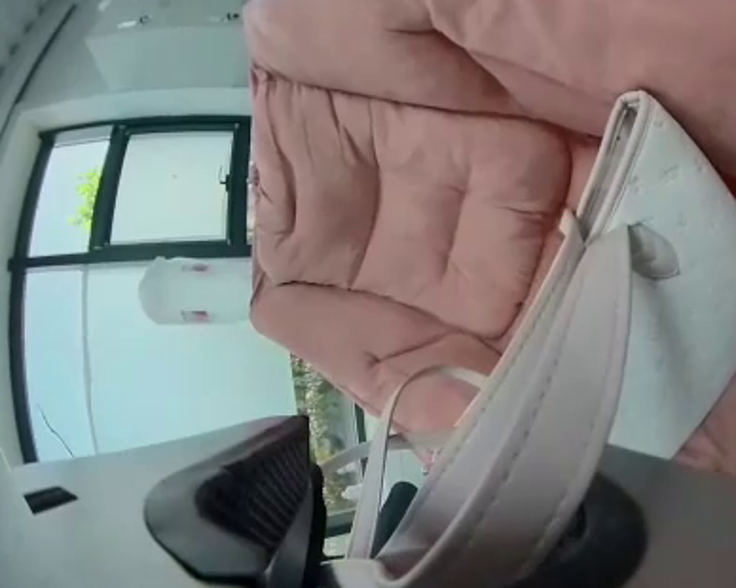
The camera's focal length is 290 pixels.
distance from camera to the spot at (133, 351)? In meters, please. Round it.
Its depth is about 1.39 meters.
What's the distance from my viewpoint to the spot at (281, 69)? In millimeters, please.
About 371 millimeters.
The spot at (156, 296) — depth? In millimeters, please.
Close to 979 millimeters.
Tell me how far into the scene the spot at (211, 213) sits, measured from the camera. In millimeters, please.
About 1628 millimeters from the camera.
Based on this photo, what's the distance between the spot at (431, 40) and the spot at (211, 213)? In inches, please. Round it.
Looks like 69 inches.
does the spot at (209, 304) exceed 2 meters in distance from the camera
no
